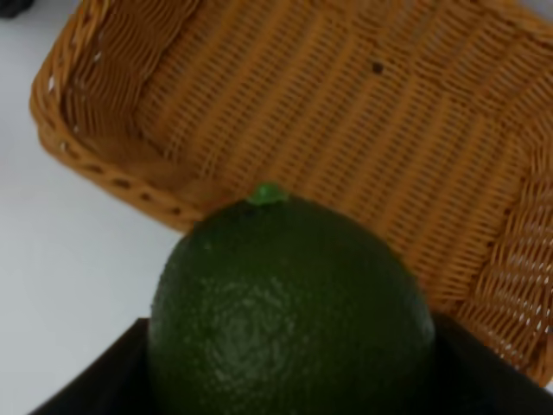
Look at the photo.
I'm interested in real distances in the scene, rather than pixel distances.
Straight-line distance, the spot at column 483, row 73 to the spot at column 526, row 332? About 0.161m.
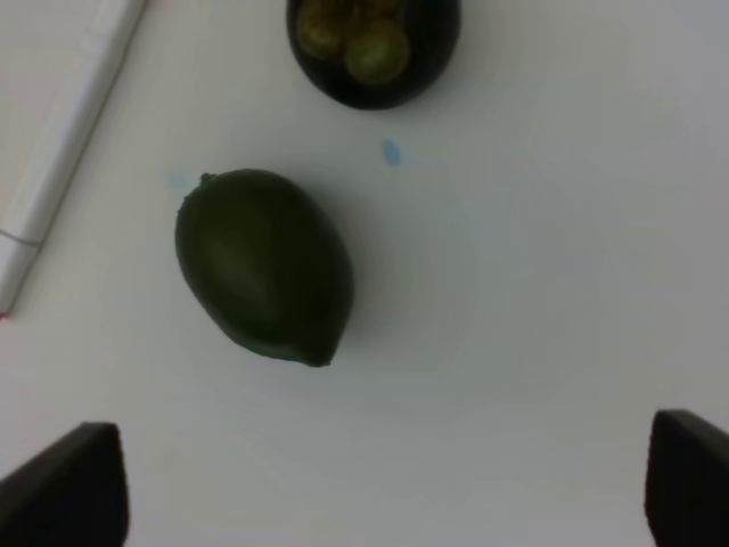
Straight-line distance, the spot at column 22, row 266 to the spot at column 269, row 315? About 0.124m.
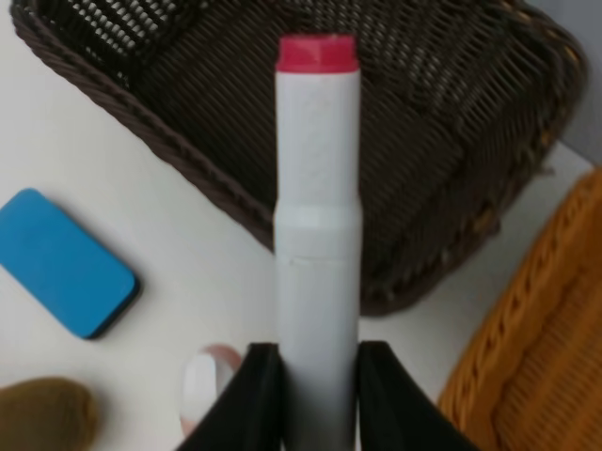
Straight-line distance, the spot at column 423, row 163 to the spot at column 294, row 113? About 0.318m.
